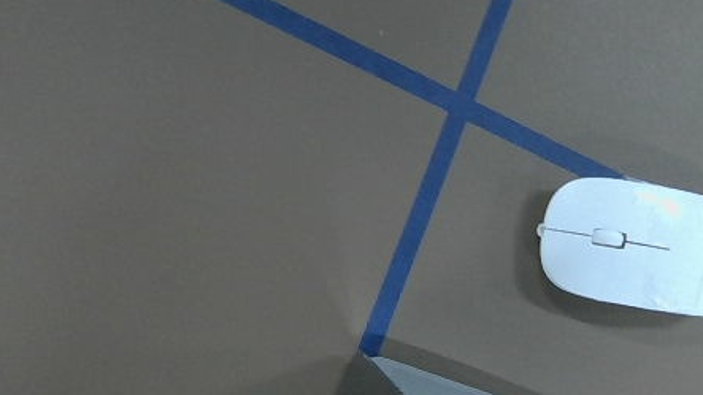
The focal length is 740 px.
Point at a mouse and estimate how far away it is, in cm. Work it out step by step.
Pixel: (622, 240)
Opposite edges: (630, 304), (652, 184)
Size in the image = √((652 − 630)² + (304 − 184)²) = 122 px
Real size ≈ 5.6 cm
Depth = focal length × real size / size in the image = 740 × 5.6 / 122 = 34.0 cm
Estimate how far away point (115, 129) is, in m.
0.289
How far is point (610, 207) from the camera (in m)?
0.333
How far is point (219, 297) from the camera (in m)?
0.302
